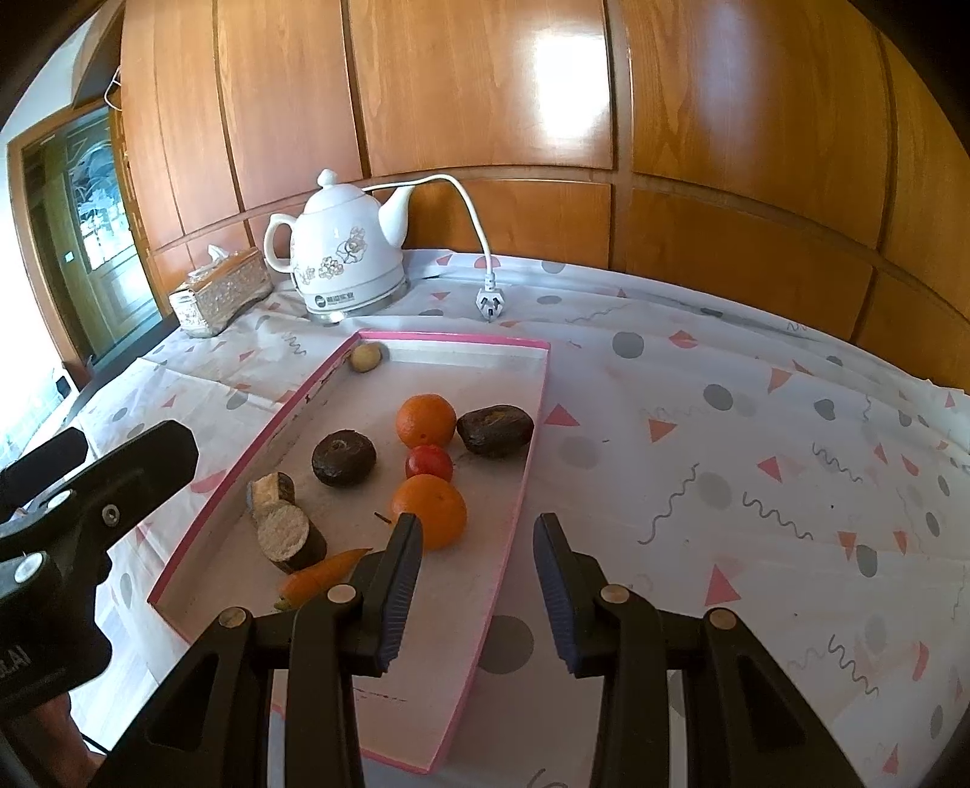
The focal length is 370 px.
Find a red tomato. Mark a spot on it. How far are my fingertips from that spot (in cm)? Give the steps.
Where the fingertips would meet: at (479, 525), depth ≈ 12.9 cm
Red tomato: at (432, 460), depth ≈ 21.7 cm
Ahead = object depth − fingertip depth = 21.7 − 12.9 = 8.8 cm
Right of the fingertips ≈ -2.7 cm
Down from the fingertips ≈ -1.4 cm
Straight-line distance = √(ahead² + right² + down²) = √(8.8² + (-2.7)² + (-1.4)²) = 9.3 cm
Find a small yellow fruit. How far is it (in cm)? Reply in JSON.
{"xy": [365, 357], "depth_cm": 32.9}
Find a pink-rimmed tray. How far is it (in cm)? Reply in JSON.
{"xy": [409, 712], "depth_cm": 13.1}
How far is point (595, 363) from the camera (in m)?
0.32
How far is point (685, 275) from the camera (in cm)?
40.1
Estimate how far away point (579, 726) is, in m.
0.12
